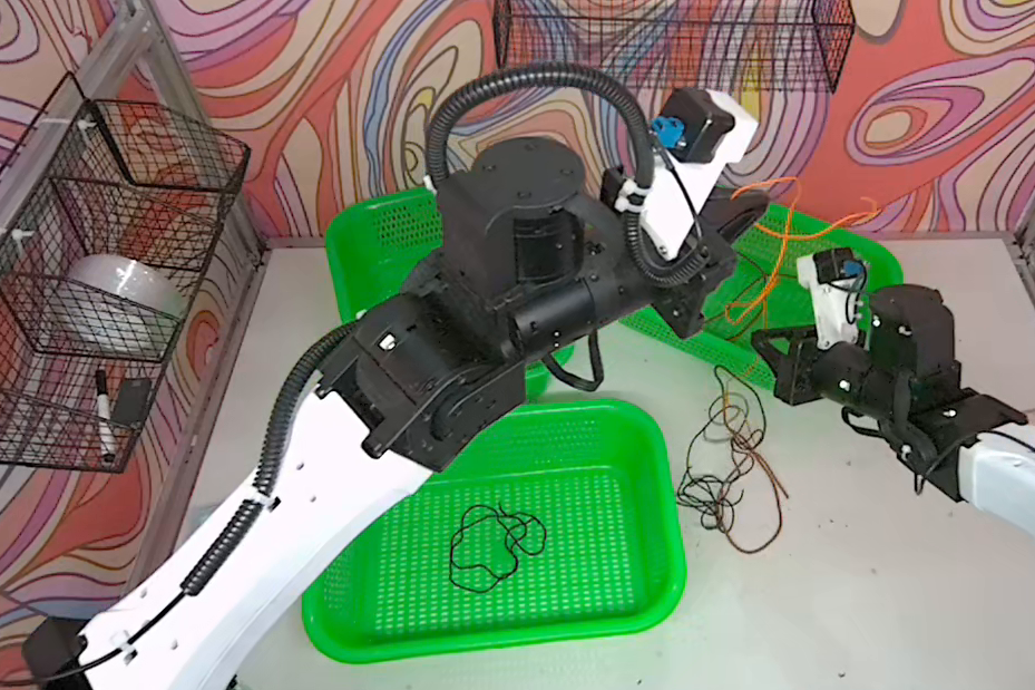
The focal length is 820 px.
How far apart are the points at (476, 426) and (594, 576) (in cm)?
52.7
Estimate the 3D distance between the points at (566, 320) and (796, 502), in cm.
60.0
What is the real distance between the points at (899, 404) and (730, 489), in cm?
32.6
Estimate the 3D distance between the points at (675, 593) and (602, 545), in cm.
14.3
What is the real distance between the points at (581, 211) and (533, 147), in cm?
4.3
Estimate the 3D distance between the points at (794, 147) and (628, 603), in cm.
67.6
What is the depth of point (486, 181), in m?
0.397
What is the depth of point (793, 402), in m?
0.766
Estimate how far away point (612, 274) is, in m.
0.466
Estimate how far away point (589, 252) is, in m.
0.467
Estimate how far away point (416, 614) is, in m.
0.868
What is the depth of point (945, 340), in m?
0.663
